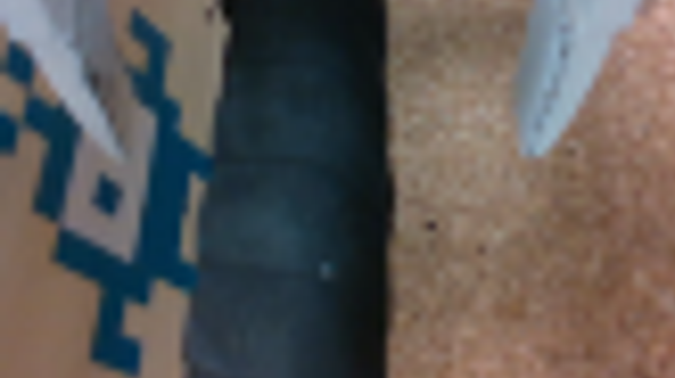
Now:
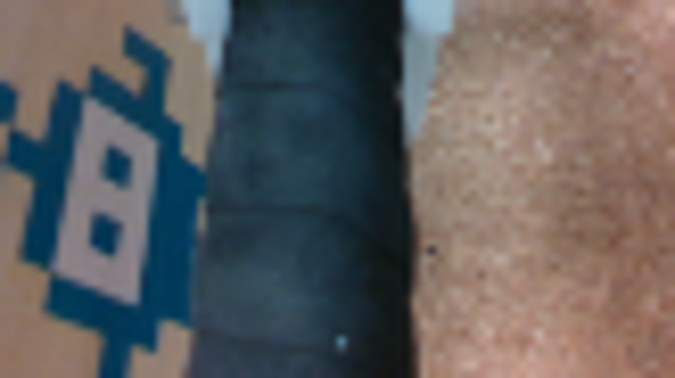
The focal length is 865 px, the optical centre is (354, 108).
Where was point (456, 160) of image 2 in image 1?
[457, 143]
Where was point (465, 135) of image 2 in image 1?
[465, 122]
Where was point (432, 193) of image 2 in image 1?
[433, 174]
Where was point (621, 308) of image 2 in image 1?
[612, 282]
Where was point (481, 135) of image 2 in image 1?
[481, 122]
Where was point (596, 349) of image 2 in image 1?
[588, 319]
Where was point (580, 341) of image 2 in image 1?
[573, 311]
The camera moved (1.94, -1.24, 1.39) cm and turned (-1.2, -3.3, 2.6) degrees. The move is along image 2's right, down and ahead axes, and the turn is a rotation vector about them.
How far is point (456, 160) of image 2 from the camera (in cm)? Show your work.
In image 1: (457, 143)
Lens distortion: small
With the camera's turn undone = (457, 143) rotated by (1.2, 3.3, -2.6) degrees = (509, 119)
Parallax in x = 509 - 456 = 53 px
Pixels from centre = 509 - 354 = 155 px
Depth = (focal length * move right - pixels from centre * move ahead) / parallax = (865 * 1.94 - 155 * 1.39) / 53 = (1678.1 - 215.45) / 53 = 1462.65 / 53 = 27.6 cm
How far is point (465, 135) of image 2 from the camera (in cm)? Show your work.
In image 1: (465, 122)
Lens distortion: small
With the camera's turn undone = (465, 122) rotated by (1.2, 3.3, -2.6) degrees = (516, 98)
Parallax in x = 516 - 465 = 51 px
Pixels from centre = 516 - 354 = 162 px
Depth = (focal length * move right - pixels from centre * move ahead) / parallax = (865 * 1.94 - 162 * 1.39) / 51 = (1678.1 - 225.18) / 51 = 1452.92 / 51 = 28.5 cm
